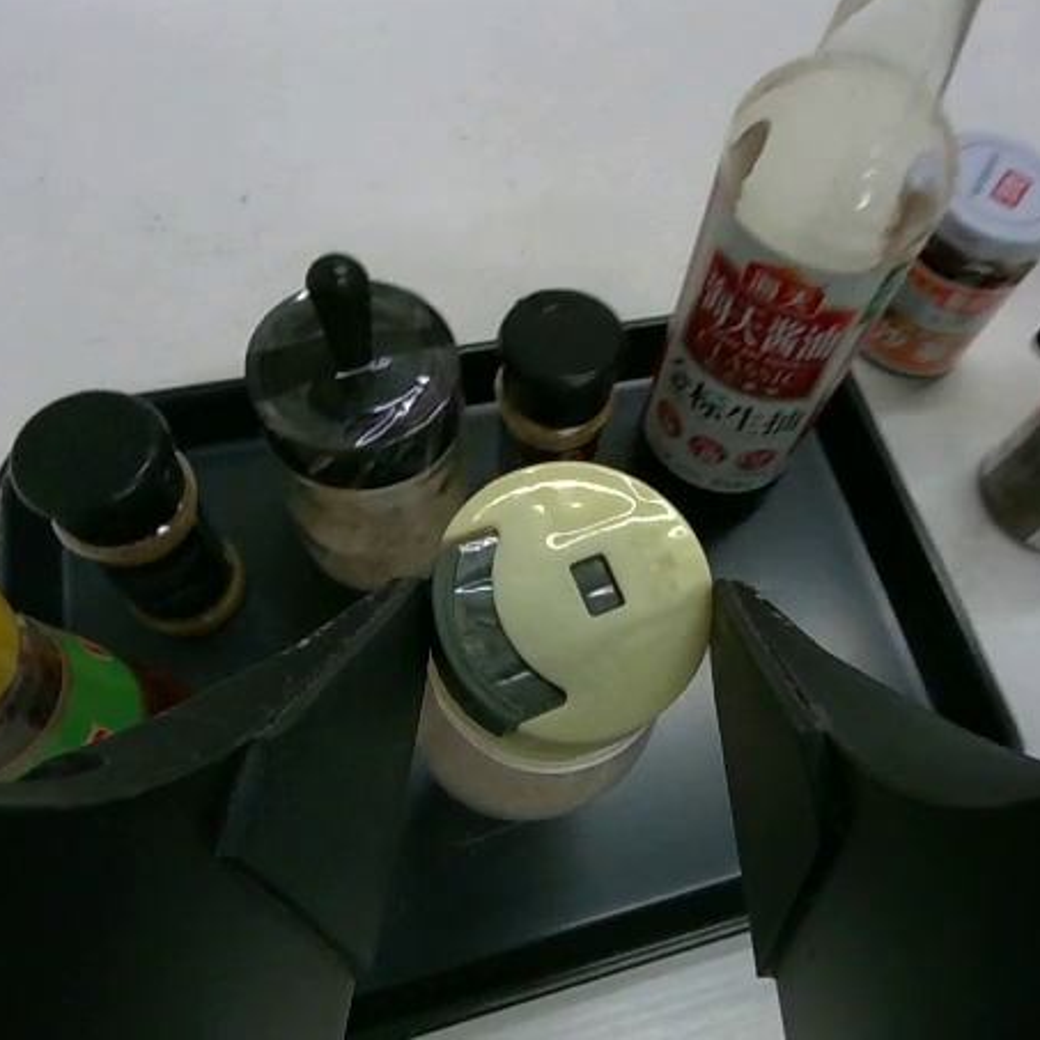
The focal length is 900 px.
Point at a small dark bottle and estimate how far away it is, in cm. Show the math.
Location: (99, 467)
Endpoints: (87, 558), (187, 464)
Size in pixels = √((187 − 87)² + (558 − 464)²) = 137 px
Physical size ≈ 4.0 cm
Depth = focal length × physical size / size in pixels = 900 × 4.0 / 137 = 26.3 cm
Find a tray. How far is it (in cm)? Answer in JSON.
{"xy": [508, 914], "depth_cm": 29.7}
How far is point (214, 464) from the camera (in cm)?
36.0
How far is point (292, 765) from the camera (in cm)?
9.0
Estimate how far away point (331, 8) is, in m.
0.498
